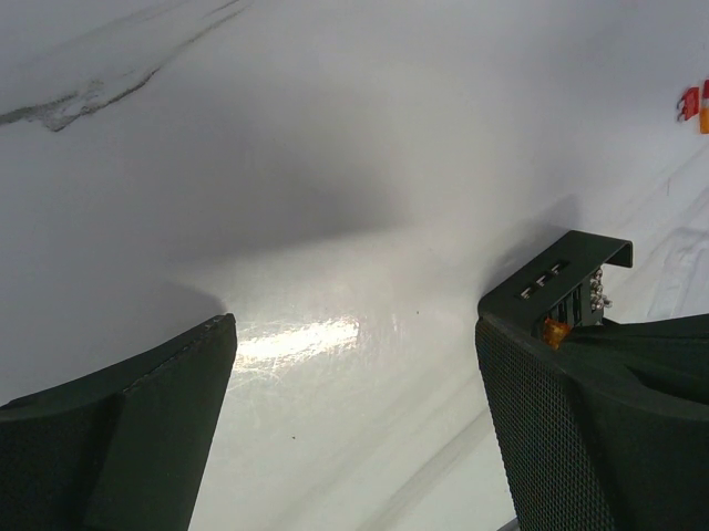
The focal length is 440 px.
Query: Farther one, the spot at <371, 451> or the spot at <603, 301>?
[A] the spot at <371, 451> [B] the spot at <603, 301>
Result: B
Query: Which is nearer to us in this shot, the spot at <613, 326> or the spot at <626, 405>?
[A] the spot at <626, 405> [B] the spot at <613, 326>
Result: A
Query: How far is the spot at <96, 446> located from the spot at <603, 301>?
[A] 1227 millimetres [B] 257 millimetres [C] 2678 millimetres [D] 562 millimetres
Result: B
Query: How far does the spot at <96, 446> lie from the point of view of this shot?
[A] 19 millimetres [B] 30 millimetres [C] 48 millimetres [D] 75 millimetres
Result: D
Query: For this image, determine the depth of the spot at <671, 254>.
[A] 937 millimetres [B] 347 millimetres [C] 570 millimetres [D] 211 millimetres
Result: B
Query: Checking: how far is the spot at <335, 431> from my camera right now?
[A] 62 millimetres [B] 347 millimetres [C] 110 millimetres [D] 196 millimetres
Result: D
